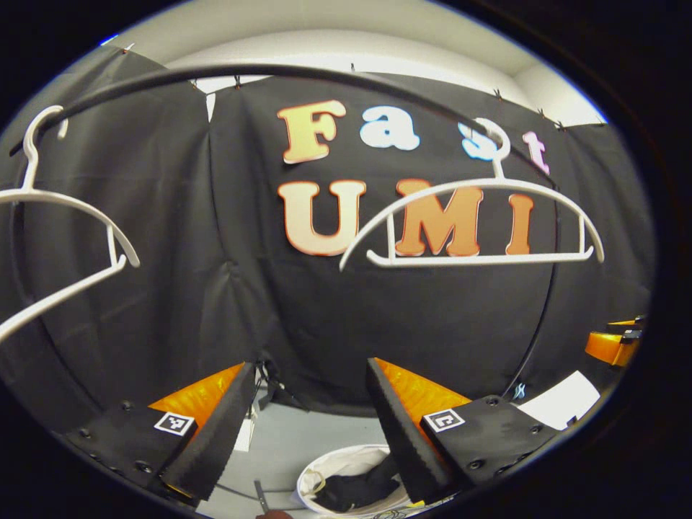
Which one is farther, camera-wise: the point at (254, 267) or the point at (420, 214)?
The point at (254, 267) is more distant.
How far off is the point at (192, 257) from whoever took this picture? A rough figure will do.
Looks like 752mm.
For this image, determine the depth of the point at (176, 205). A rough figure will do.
Maybe 668mm.
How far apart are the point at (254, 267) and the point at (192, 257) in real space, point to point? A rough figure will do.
The distance is about 318mm.
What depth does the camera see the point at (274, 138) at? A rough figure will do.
I'd say 861mm.
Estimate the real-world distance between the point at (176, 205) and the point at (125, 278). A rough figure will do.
Close to 389mm.
